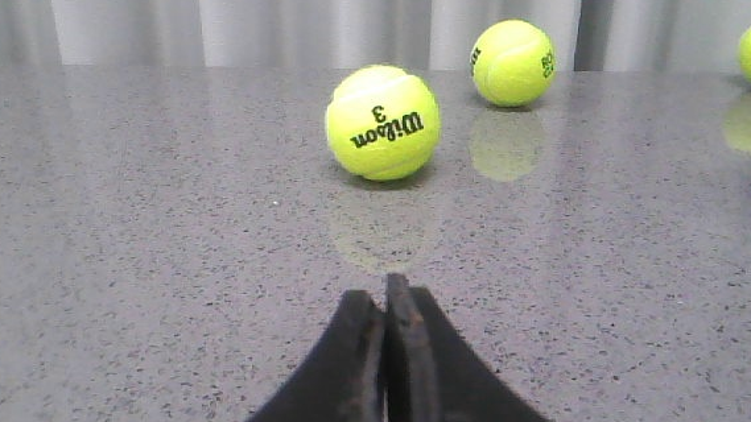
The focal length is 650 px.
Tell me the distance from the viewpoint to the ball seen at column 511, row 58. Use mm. 489 millimeters
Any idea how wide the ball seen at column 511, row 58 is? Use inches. 2.6 inches
